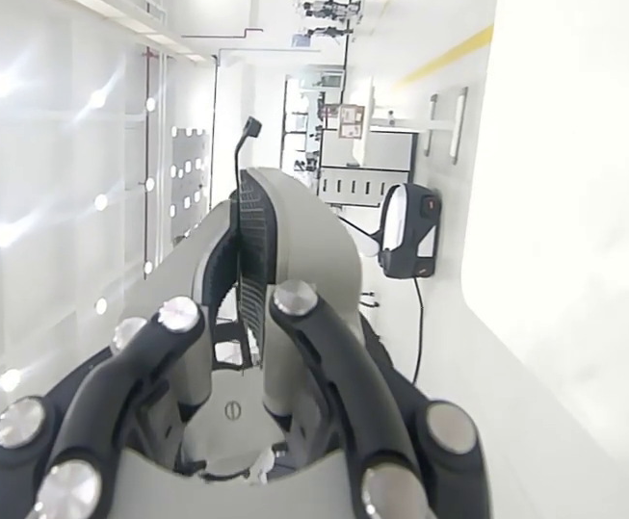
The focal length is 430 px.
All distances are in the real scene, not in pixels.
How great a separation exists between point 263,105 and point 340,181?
4067 mm

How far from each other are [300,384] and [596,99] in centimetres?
42.3

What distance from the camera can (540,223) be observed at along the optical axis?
485mm

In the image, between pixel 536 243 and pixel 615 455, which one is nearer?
pixel 615 455

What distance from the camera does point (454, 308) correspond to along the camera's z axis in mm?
2917

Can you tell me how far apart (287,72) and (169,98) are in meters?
2.217

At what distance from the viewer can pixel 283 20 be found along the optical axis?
22.315ft

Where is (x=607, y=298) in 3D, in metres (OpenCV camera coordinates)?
(0.220, 0.024, 0.389)

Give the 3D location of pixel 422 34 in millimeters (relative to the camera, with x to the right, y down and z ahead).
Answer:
(941, -2024, 3769)

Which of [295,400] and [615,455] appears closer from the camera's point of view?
[295,400]

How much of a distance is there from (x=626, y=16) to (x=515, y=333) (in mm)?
320

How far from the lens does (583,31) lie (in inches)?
16.50

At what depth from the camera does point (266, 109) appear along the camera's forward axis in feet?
23.850

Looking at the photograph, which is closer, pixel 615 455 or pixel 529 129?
pixel 615 455

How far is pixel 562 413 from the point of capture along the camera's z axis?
1.771 metres

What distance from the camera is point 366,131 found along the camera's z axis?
281.6 centimetres

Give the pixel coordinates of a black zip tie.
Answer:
[251,128]

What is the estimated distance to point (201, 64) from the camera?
23.271 ft
